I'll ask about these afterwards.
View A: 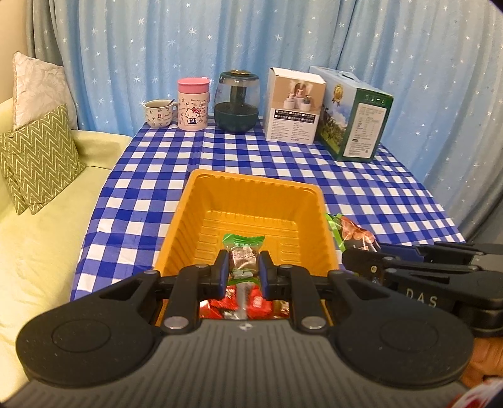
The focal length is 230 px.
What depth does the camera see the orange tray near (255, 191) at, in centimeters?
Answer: 38 cm
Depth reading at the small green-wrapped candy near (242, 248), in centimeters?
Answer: 16 cm
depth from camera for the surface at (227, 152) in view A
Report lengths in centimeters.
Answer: 56 cm
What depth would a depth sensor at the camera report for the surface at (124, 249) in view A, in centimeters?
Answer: 32 cm
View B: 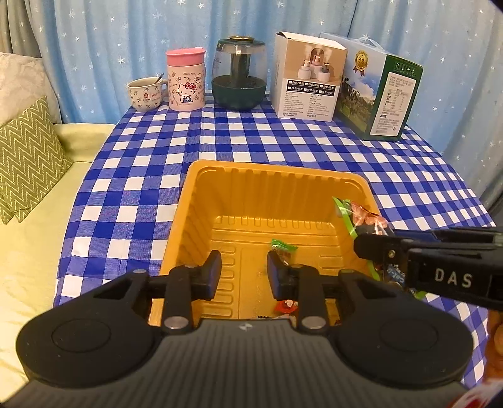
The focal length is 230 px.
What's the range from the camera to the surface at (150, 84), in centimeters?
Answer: 49 cm
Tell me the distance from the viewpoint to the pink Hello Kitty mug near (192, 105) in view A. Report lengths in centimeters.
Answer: 59 cm
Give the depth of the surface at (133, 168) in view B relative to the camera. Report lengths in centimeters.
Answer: 34 cm
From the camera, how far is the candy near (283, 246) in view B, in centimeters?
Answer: 26 cm
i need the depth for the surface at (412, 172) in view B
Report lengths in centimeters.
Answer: 39 cm
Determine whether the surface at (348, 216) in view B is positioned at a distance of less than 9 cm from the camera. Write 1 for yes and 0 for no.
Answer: 0
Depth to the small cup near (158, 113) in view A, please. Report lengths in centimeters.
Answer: 59 cm
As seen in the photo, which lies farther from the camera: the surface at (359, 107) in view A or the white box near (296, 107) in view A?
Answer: the white box near (296, 107) in view A
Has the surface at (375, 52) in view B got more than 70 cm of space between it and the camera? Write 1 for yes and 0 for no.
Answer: 0
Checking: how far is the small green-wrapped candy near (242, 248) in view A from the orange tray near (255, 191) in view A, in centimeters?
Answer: 23 cm
